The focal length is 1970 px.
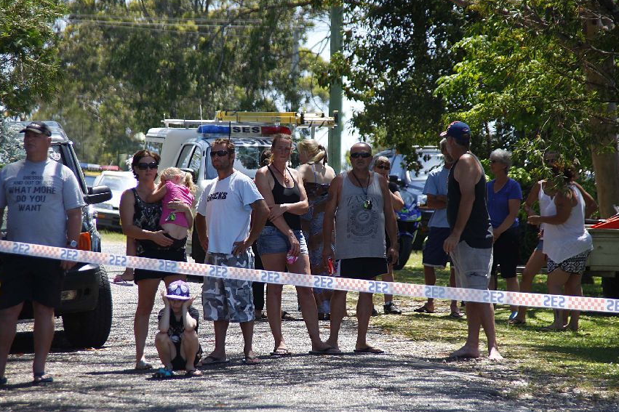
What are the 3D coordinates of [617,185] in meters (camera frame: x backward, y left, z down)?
(-30.10, -4.70, -0.31)

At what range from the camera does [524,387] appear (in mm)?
14174

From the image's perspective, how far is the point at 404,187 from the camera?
43.6 meters

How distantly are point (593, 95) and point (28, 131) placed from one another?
829cm

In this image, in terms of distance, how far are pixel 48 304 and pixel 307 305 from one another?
3.17m

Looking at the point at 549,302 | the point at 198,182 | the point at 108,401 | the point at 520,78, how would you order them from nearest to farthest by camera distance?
the point at 108,401 → the point at 549,302 → the point at 520,78 → the point at 198,182

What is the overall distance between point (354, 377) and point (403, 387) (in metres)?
0.76

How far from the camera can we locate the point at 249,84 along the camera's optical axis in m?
76.6

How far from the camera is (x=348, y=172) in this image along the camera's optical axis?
16.9 m

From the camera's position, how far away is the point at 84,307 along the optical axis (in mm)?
16370

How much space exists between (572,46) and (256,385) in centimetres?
750

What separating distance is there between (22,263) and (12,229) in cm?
35

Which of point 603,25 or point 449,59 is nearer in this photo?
point 603,25

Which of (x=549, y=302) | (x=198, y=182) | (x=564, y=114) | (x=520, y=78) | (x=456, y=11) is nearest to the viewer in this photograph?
(x=549, y=302)

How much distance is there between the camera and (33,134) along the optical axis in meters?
13.8

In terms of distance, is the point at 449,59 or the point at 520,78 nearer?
the point at 520,78

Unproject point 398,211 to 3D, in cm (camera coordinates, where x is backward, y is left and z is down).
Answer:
(-2528, -114, 7)

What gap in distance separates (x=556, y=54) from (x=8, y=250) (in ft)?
30.4

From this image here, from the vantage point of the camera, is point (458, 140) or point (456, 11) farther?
point (456, 11)

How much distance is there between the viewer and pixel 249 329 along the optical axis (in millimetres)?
15354

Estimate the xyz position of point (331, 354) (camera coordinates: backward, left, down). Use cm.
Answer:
(-1617, -18, 122)

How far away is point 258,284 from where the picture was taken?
66.1ft

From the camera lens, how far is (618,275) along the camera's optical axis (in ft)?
76.9
